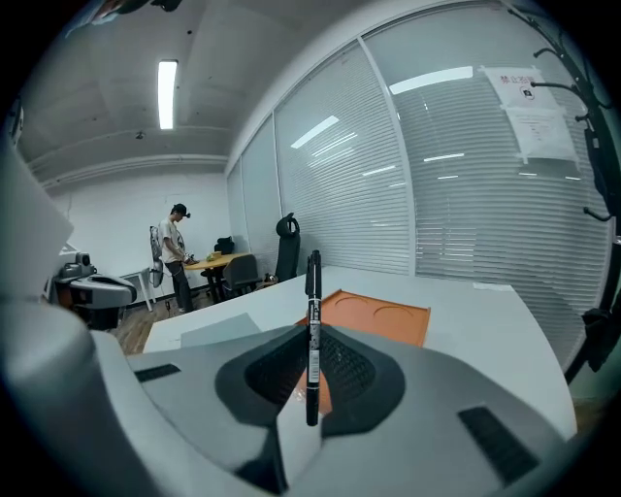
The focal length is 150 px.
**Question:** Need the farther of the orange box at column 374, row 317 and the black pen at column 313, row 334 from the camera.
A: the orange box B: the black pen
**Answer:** A

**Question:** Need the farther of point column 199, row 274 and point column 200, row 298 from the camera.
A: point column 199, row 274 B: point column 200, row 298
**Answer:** A

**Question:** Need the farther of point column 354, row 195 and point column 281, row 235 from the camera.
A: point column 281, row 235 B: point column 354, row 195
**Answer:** A

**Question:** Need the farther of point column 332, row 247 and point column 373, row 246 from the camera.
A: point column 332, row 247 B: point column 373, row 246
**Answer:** A

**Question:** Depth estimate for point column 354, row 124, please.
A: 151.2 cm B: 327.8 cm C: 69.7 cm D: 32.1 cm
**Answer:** C

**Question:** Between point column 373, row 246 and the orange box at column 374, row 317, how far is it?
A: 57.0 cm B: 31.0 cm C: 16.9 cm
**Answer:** A

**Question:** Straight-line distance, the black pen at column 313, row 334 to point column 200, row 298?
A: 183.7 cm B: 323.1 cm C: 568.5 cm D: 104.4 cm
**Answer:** B

